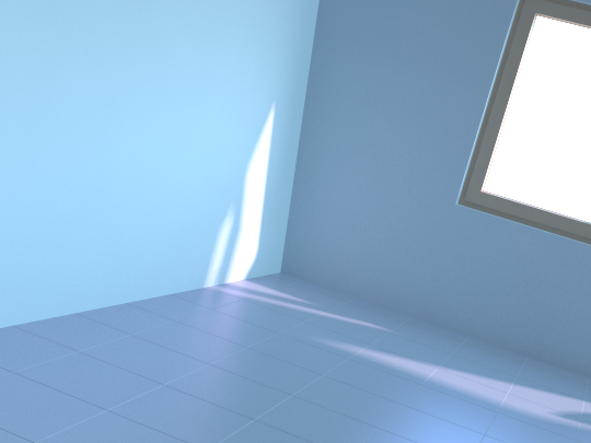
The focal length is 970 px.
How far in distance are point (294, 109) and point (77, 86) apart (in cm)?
231

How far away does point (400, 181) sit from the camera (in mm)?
5669

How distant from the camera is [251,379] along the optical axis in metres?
3.74

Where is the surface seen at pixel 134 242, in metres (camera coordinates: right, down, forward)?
(-0.70, 0.09, 4.23)

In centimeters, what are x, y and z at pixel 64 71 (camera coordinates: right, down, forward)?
(-81, -52, 343)

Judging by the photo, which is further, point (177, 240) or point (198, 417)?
point (177, 240)

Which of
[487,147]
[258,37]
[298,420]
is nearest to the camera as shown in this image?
[298,420]

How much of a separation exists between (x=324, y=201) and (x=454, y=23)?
1283mm

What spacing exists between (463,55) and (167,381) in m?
2.91

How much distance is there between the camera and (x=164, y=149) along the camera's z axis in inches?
166

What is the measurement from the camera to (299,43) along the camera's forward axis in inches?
220

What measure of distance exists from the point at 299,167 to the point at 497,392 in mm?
1983

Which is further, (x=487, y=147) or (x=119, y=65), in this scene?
(x=487, y=147)

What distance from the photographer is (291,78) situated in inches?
219

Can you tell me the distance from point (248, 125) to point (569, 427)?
2193 millimetres

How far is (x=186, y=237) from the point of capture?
4662 millimetres

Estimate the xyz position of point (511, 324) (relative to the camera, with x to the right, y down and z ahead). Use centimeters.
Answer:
(124, 59, 549)

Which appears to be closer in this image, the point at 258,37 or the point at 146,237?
the point at 146,237

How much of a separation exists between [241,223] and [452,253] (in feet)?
4.17

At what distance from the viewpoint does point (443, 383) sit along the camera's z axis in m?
4.43

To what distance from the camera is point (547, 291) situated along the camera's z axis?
5415 millimetres

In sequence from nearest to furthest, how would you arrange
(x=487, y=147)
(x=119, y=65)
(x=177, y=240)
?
(x=119, y=65)
(x=177, y=240)
(x=487, y=147)

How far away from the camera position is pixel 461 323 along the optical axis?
5.59 metres
